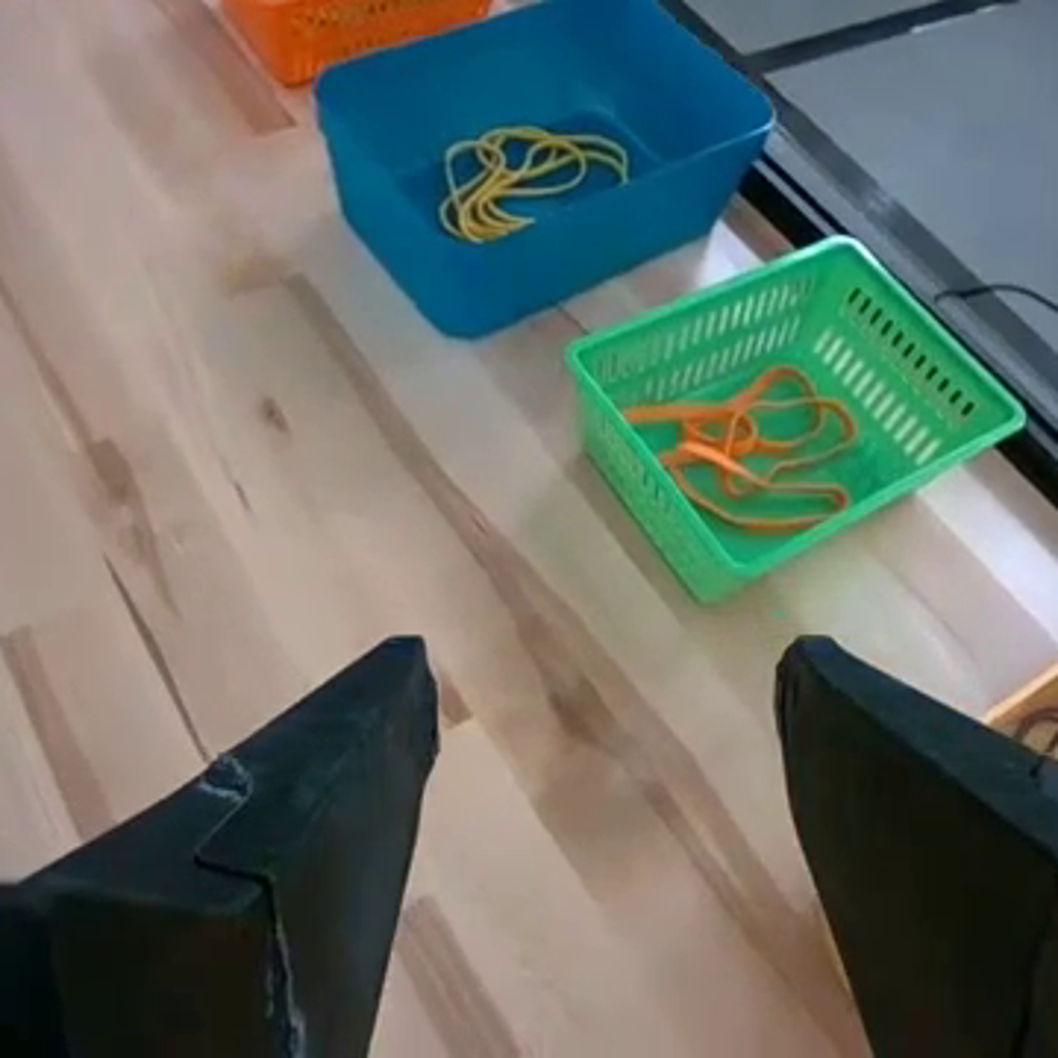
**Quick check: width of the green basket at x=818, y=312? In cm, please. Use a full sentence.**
The width across the green basket at x=818, y=312 works out to 15.1 centimetres.

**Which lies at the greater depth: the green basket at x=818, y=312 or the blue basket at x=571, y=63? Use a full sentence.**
Seen from the camera, of the green basket at x=818, y=312 and the blue basket at x=571, y=63 the further one is the blue basket.

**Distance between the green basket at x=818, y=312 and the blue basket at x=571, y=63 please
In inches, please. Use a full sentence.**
The green basket at x=818, y=312 and the blue basket at x=571, y=63 are 7.6 inches apart.

